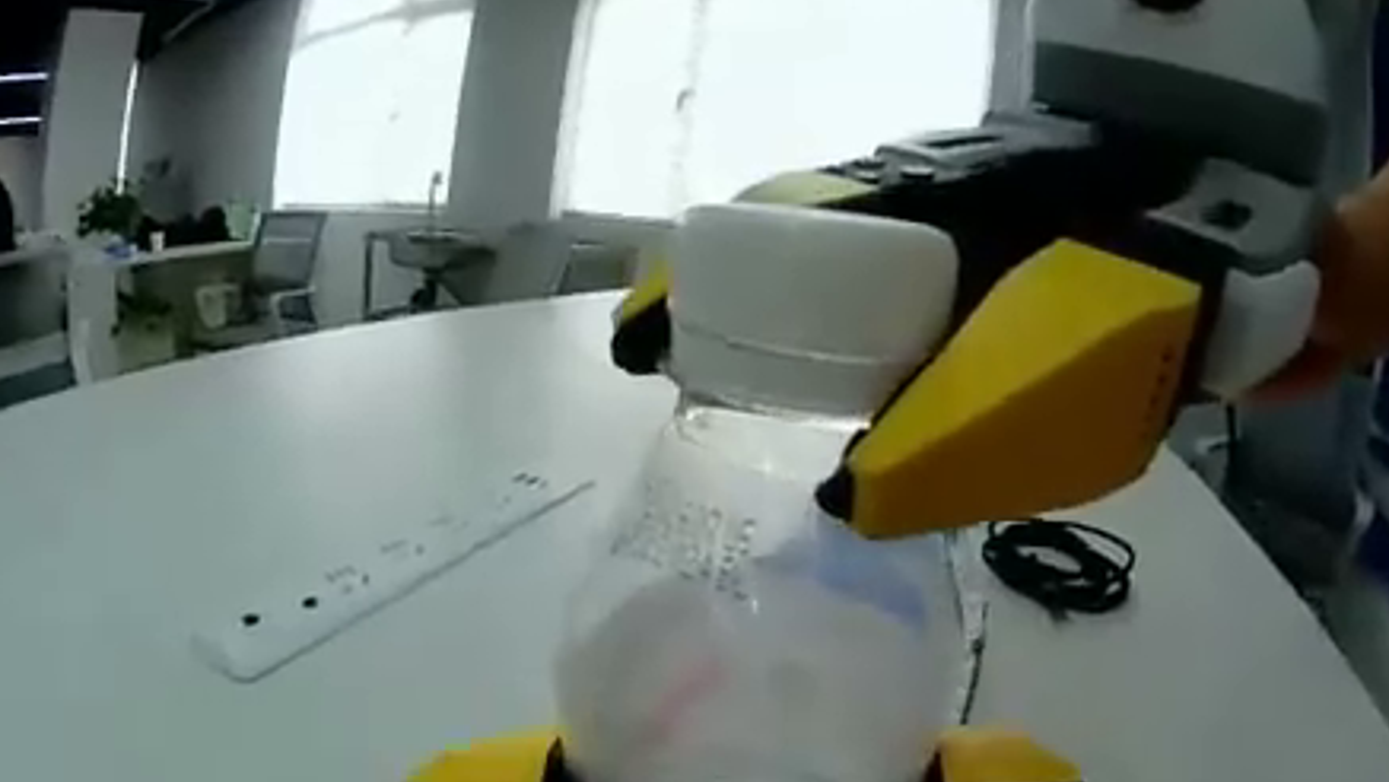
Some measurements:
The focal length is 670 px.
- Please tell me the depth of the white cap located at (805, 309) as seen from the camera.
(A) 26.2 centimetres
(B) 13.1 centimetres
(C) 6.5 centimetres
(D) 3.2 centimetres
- (C)
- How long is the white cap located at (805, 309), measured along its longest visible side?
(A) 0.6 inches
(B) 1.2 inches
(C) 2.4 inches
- (B)
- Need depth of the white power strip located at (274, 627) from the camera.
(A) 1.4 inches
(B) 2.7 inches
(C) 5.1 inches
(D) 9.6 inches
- (D)
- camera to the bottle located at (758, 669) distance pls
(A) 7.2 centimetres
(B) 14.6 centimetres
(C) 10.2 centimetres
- (A)
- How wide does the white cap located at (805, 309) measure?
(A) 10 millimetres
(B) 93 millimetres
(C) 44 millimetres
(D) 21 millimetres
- (D)
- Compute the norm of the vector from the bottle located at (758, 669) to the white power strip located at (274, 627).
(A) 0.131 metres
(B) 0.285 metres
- (B)
